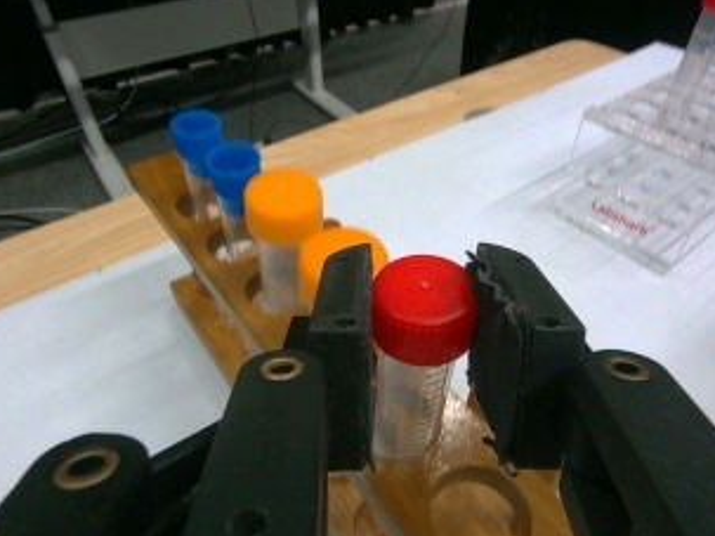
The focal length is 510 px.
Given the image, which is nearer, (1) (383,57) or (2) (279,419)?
(2) (279,419)

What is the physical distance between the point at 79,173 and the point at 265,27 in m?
0.729

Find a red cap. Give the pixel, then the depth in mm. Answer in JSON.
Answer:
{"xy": [418, 310], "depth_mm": 86}

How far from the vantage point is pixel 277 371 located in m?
0.072

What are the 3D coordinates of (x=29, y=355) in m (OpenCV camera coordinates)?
(-0.165, 0.044, 0.262)

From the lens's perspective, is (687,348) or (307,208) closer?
(307,208)

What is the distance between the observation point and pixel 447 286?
0.091m

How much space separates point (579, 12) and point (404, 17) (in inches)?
53.42

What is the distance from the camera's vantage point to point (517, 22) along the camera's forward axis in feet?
4.636

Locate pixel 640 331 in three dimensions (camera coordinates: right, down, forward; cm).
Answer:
(14.7, 3.3, 26.0)

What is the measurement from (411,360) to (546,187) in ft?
1.004

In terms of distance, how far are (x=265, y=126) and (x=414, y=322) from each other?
1.721 m

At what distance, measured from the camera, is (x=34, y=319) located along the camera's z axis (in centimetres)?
27.9

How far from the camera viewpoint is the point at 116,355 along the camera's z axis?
25.9 cm

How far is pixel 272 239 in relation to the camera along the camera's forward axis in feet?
0.453

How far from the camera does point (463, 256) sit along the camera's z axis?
1.009ft

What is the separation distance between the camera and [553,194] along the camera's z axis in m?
0.352

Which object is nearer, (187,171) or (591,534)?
(591,534)
